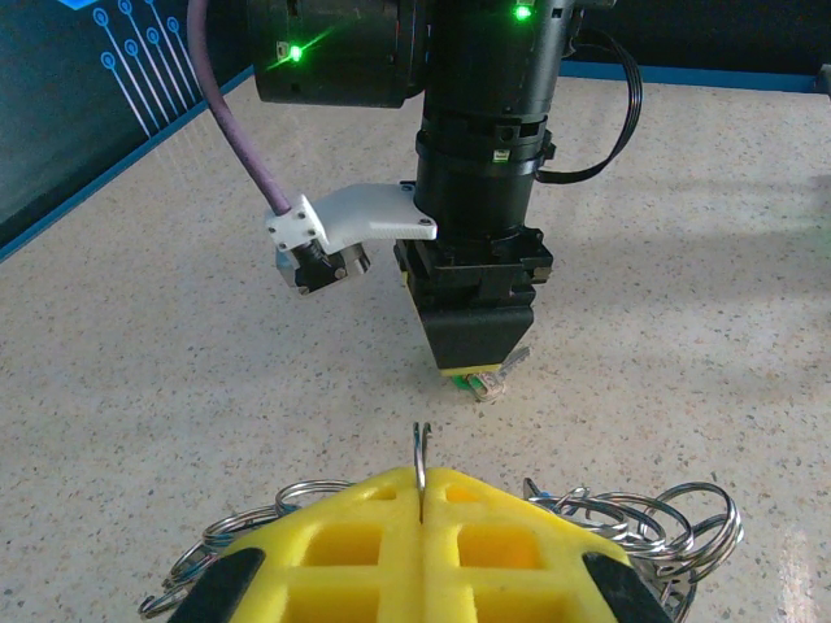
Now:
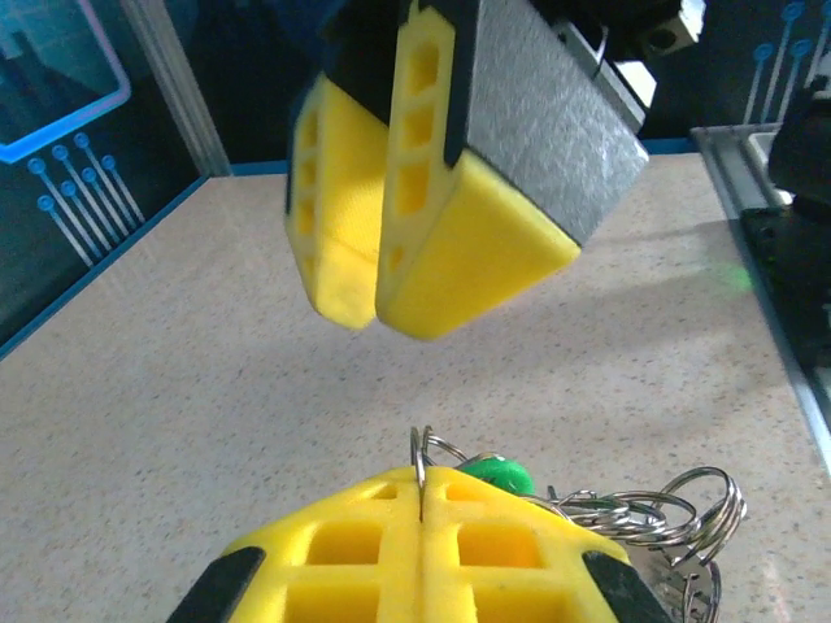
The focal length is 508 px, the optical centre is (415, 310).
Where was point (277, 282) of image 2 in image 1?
[340, 176]
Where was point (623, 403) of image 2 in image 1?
[702, 355]
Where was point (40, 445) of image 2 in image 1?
[96, 307]
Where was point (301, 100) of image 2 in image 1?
moved
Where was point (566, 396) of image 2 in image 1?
[640, 338]
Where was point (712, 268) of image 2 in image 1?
[824, 226]
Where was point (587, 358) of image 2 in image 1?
[668, 303]
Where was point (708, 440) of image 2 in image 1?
[792, 408]
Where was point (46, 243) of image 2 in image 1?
[106, 104]
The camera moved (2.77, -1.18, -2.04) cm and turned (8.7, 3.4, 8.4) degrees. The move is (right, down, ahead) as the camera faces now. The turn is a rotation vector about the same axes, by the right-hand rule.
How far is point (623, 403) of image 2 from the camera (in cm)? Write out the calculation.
Match in image 1: (702, 355)
Lens distortion: small
Corrected for the turn = (702, 355) rotated by (-8.7, -3.4, -8.4) degrees = (677, 391)
Disparity in x = 677 - 623 = 54 px
Pixels from centre = 677 - 415 = 262 px
Depth = (focal length * move right - pixels from centre * move ahead) / disparity = (508 * 2.77 - 262 * (-2.04)) / 54 = (1407.16 - (-534.48)) / 54 = 1941.64 / 54 = 36.0 cm
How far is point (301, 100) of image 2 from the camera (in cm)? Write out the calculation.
Match in image 1: it moved, so can't triangulate
Depth ≈ 14.3 cm
